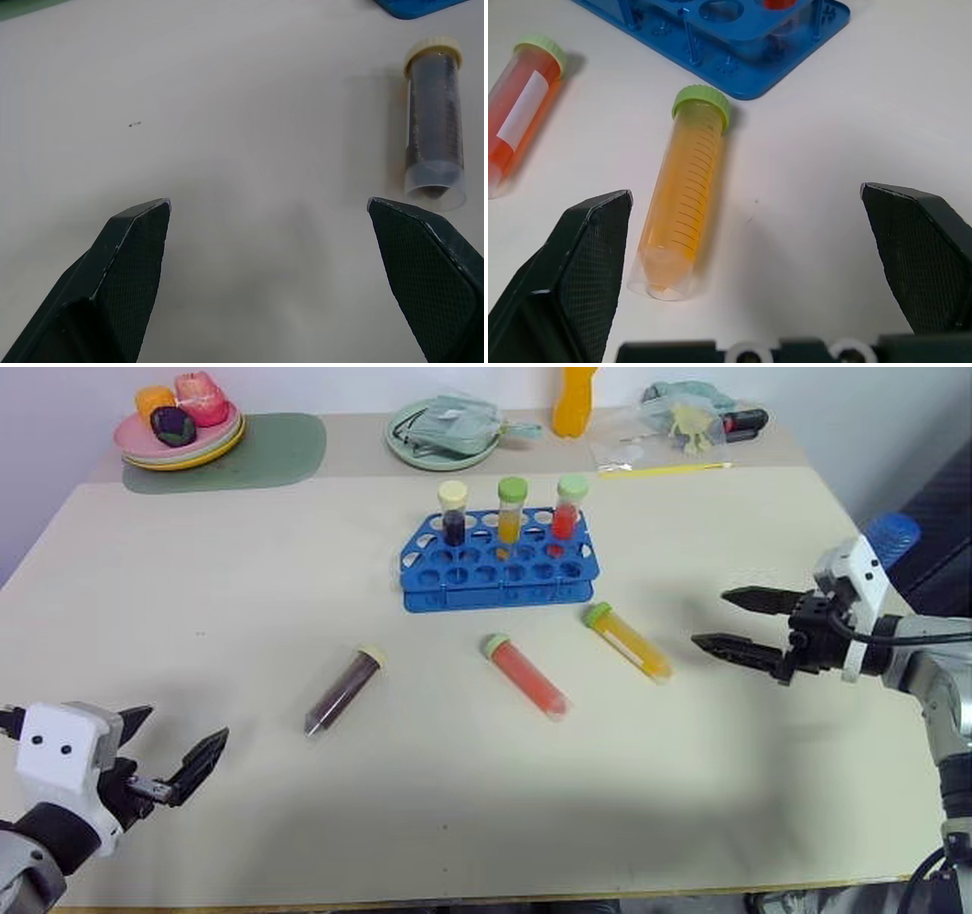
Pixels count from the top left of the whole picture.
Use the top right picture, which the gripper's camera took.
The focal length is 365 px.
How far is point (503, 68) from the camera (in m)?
0.266
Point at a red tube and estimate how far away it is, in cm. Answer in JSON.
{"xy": [507, 115], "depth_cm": 21.6}
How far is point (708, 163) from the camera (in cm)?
18.8
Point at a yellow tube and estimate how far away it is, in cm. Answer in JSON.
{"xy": [683, 195], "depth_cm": 17.3}
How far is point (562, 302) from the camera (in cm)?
6.1
